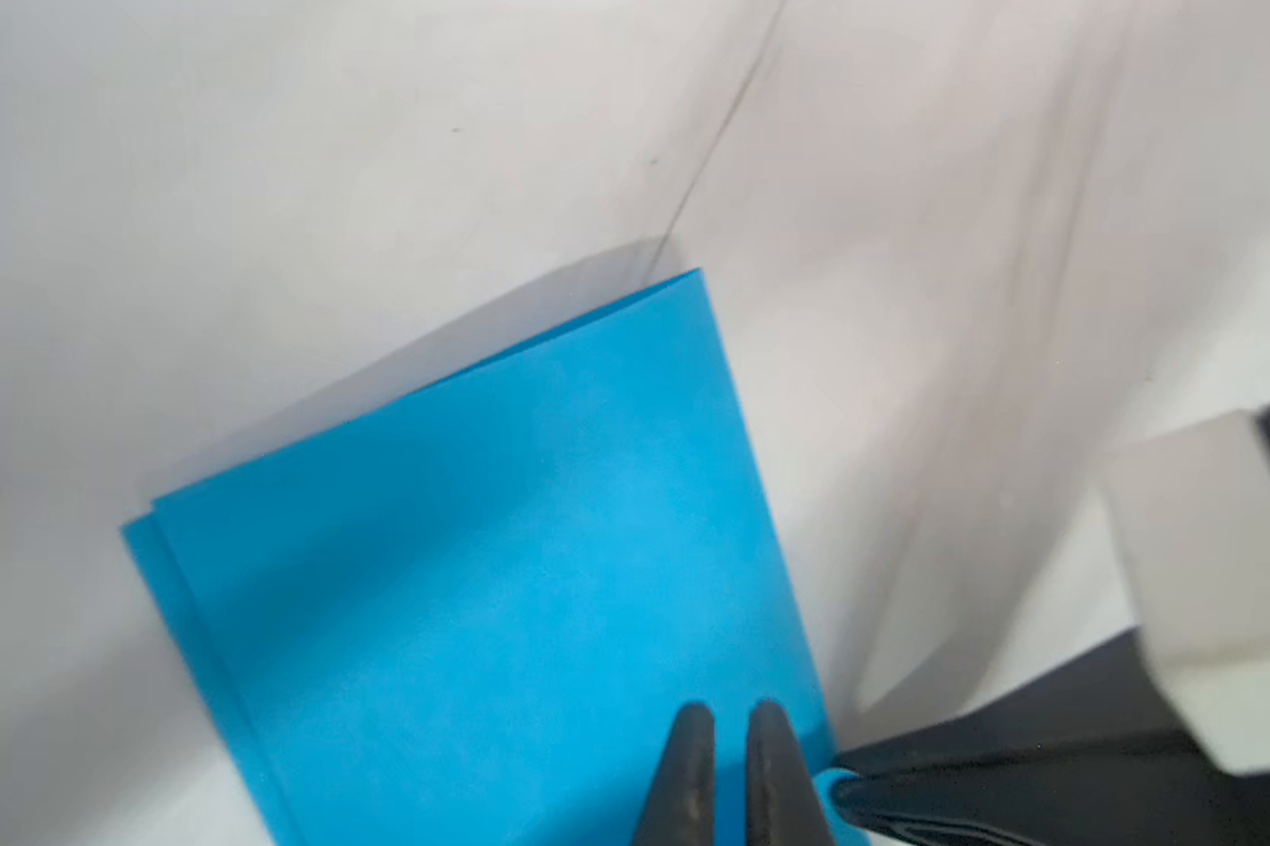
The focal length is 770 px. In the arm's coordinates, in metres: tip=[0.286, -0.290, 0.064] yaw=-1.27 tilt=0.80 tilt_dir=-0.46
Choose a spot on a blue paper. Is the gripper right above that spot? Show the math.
Blue paper: pixel (458, 593)
Where the gripper would land: (546, 637)
Gap right in the picture ≈ -0.016 m
Gap up in the picture ≈ 0.010 m
Picture right, in the arm's axes = (cos(yaw), sin(yaw)) = (cos(-1.27), sin(-1.27)) = (0.296, -0.955)
Picture up, in the arm's axes = (-sin(yaw), cos(yaw)) = (0.955, 0.296)
Move = gap right · picture right + gap up · picture up = -0.016 · (0.296, -0.955) + 0.010 · (0.955, 0.296) = (0.005, 0.018) m
New position = tip + move = (0.286, -0.290) + (0.005, 0.018) = (0.291, -0.272) m
Length of the move = √(0.005² + 0.018²) = 0.019 m
Lined up (within 0.02 m)? 0.019 < 0.02, so yes
